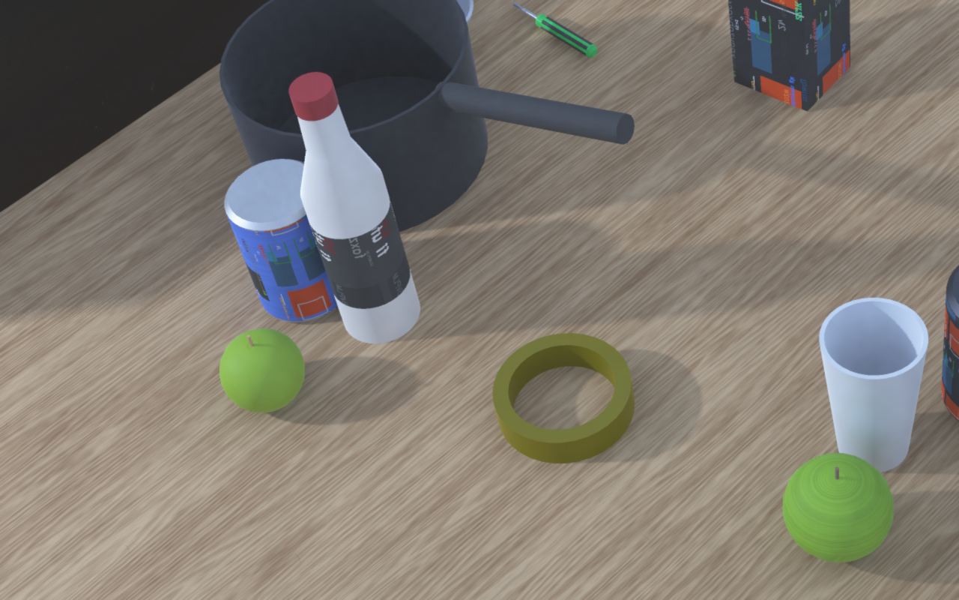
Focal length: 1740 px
Which sits closer to the camera, the pot at (x=381, y=85) or the can at (x=279, y=241), in this frame?
the can
How far off is the pot at (x=381, y=85) from the can at (x=279, y=241)?
0.28 m
what depth is the cup at (x=870, y=400) at
1.09 m
Between the bottle at (x=352, y=220) and the spot at pixel (x=562, y=381), what's the distance?
0.19 m
Report the depth value at the bottle at (x=352, y=220).
1.21 m
What distance is the spot at pixel (x=327, y=142) from the camera at?
1.18 m
Give me the range from the camera to the spot at pixel (x=936, y=567).
1.10 m
Is the spot at pixel (x=184, y=397) less than 0.69 m from the camera? True or false?
false
